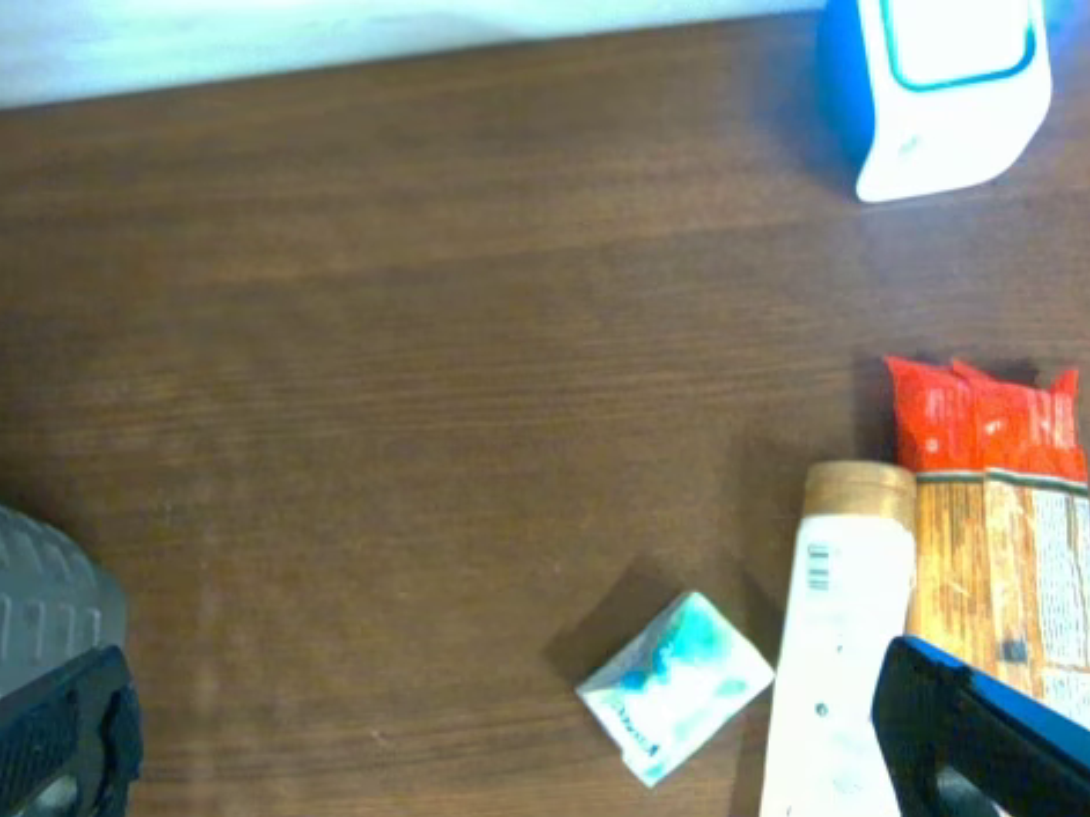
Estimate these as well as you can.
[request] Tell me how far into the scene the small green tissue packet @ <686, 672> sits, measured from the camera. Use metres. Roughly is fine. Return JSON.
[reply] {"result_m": 0.33}
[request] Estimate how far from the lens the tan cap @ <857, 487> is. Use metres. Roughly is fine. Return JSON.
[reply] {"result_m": 0.34}
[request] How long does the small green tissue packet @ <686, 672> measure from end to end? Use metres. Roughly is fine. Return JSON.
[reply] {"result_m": 0.07}
